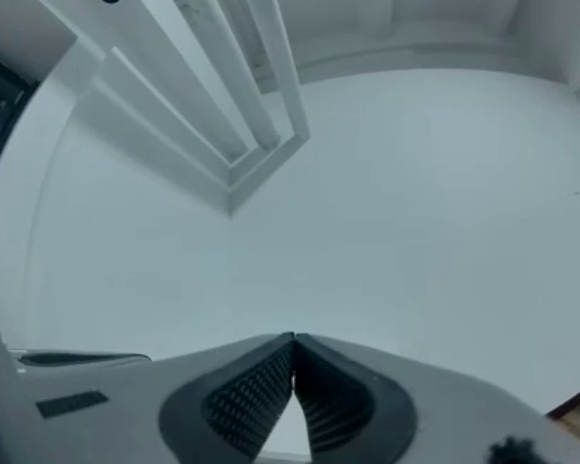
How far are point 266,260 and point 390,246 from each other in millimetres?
626

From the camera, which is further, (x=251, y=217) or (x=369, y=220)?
(x=251, y=217)

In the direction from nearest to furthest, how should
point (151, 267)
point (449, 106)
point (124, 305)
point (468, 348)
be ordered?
1. point (124, 305)
2. point (151, 267)
3. point (468, 348)
4. point (449, 106)

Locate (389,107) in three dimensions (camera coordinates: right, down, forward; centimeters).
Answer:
(62.3, -78.6, 114.5)

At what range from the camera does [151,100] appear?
67.6 centimetres

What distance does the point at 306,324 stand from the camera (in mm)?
973

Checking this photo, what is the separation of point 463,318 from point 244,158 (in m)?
1.509

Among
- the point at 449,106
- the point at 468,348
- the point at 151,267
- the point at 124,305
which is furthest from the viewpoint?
the point at 449,106

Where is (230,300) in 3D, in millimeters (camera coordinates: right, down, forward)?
(-323, 369, 1102)

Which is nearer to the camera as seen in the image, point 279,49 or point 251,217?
point 279,49

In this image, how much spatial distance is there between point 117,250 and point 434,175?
1.405 meters

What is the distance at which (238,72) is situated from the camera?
29.86 inches

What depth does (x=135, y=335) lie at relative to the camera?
21.39 inches

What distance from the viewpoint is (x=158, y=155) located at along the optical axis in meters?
0.725

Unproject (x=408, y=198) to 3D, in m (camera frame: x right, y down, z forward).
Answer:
(0.607, -0.168, 0.990)

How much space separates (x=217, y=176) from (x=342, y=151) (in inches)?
28.74

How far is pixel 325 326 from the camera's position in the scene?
0.949 metres

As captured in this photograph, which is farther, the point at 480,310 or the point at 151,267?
the point at 480,310

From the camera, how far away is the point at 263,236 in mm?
1139

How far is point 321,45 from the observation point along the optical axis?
1.592m

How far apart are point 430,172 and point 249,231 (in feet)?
3.411

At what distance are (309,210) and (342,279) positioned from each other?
1.292 ft

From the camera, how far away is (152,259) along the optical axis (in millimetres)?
663
